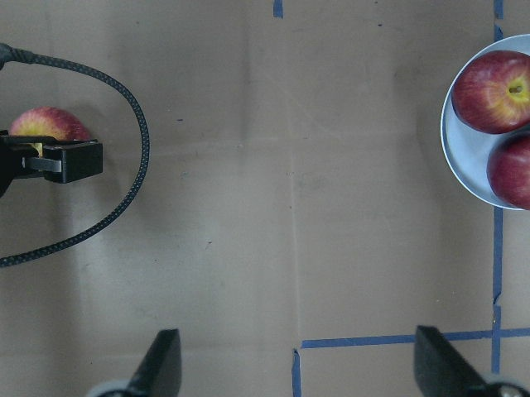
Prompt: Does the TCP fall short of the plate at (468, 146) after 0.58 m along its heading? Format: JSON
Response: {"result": false}

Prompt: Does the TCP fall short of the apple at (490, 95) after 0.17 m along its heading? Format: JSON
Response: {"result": true}

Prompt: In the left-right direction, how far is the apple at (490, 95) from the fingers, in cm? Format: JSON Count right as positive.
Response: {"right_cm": 19.2}

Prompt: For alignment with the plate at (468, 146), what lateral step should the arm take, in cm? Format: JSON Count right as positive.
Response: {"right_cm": 20.6}

